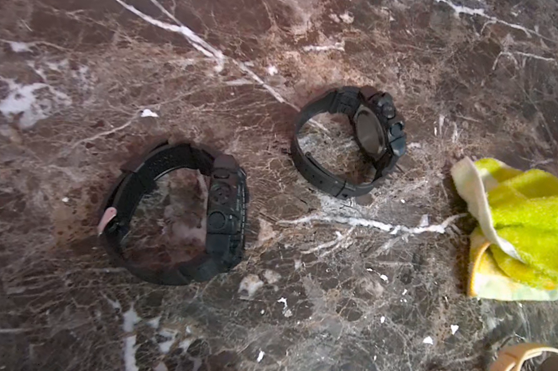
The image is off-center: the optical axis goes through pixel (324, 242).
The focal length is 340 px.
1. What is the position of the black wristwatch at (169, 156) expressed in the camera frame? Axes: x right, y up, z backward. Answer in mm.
[-84, 43, -194]
